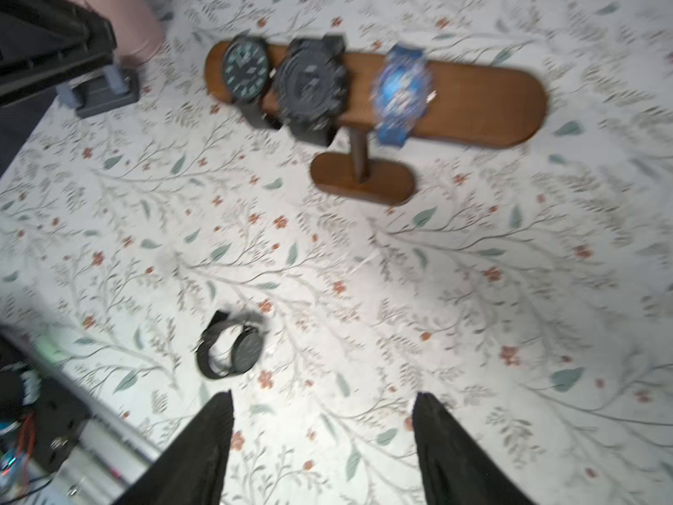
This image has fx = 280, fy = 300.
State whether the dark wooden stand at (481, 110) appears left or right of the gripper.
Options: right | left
right
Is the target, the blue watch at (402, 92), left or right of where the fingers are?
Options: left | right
right
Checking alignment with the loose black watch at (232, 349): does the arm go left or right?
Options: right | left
left
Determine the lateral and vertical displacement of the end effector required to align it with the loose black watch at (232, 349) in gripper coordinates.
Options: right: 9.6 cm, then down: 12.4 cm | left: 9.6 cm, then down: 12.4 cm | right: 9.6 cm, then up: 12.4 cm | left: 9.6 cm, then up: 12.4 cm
left: 9.6 cm, then down: 12.4 cm
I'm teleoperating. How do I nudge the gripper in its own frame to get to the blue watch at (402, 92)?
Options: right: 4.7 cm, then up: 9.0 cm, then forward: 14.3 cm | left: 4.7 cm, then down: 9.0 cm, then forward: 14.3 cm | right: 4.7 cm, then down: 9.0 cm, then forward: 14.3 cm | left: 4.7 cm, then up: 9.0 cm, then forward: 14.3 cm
right: 4.7 cm, then up: 9.0 cm, then forward: 14.3 cm
